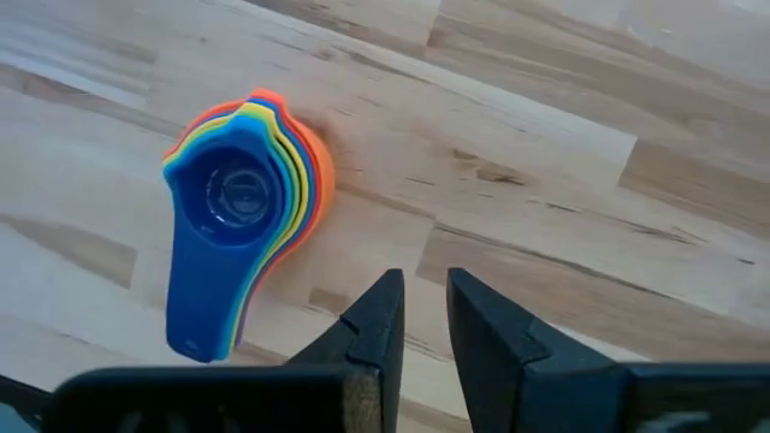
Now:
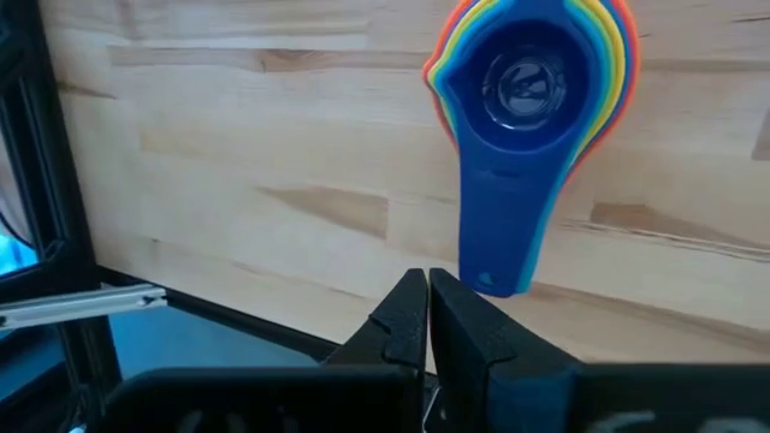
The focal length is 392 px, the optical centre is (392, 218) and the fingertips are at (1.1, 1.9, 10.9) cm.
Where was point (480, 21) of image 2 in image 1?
[204, 137]
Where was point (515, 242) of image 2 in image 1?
[214, 317]
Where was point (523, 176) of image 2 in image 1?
[222, 264]
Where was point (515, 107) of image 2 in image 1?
[235, 206]
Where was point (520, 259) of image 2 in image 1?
[217, 332]
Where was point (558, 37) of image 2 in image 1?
[260, 167]
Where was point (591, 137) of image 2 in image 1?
[279, 246]
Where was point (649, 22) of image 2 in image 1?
[362, 161]
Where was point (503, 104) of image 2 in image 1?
[222, 202]
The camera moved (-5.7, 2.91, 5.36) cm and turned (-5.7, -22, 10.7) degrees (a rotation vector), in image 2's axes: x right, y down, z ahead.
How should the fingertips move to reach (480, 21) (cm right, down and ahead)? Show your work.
Match in image 1: (204, 137)
Lens distortion: small
Corrected for the turn = (204, 137) rotated by (5.7, 22, -10.7) degrees = (351, 126)
Shift in x = 351 - 480 = -129 px
Pixels from centre = 351 - 392 = -41 px
Depth = (focal length × move right - pixels from centre × move ahead) / shift = (392 × (-5.7) - (-41) × 5.36) / (-129) = (-2234.4 - (-219.76)) / (-129) = -2014.64 / (-129) = 15.6 cm
Right of the camera = (x - centre x) × depth / focal length = (480 - 392) × 15.6 / 392 = 3.5 cm
Down from the camera = (y - centre y) × depth / focal length = (21 - 218) × 15.6 / 392 = -7.8 cm
Offset = (right, down, depth) - fingertips = (3.5, -7.8, 15.6) - (1.1, 1.9, 10.9) = (2.4, -9.7, 4.7) cm
Between the fingers? no
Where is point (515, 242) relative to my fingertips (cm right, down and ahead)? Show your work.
Match in image 1: (214, 317)
Lens distortion: small
Corrected for the turn = (214, 317) rotated by (5.7, 22, -10.7) degrees = (392, 285)
Shift in x = 392 - 515 = -123 px
Pixels from centre = 392 - 392 = 0 px
Depth = (focal length × move right - pixels from centre × move ahead) / shift = (392 × (-5.7) - 0 × 5.36) / (-123) = (-2234.4 - 0) / (-123) = -2234.4 / (-123) = 18.2 cm
Right of the camera = (x - centre x) × depth / focal length = (515 - 392) × 18.2 / 392 = 5.7 cm
Down from the camera = (y - centre y) × depth / focal length = (242 - 218) × 18.2 / 392 = 1.1 cm
Offset = (right, down, depth) - fingertips = (5.7, 1.1, 18.2) - (1.1, 1.9, 10.9) = (4.6, -0.8, 7.3) cm
Between the fingers? no
